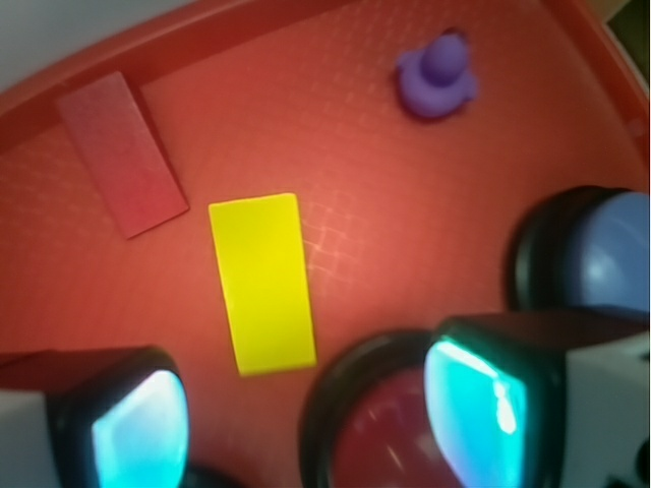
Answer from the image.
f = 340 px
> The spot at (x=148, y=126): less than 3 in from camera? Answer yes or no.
no
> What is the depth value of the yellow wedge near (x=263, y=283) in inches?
4.7
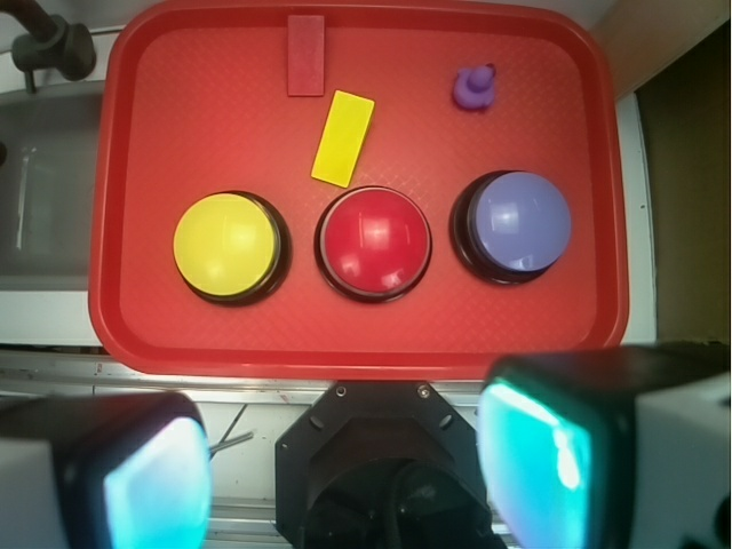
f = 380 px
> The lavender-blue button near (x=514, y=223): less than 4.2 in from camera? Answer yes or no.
no
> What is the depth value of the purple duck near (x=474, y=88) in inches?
11.2
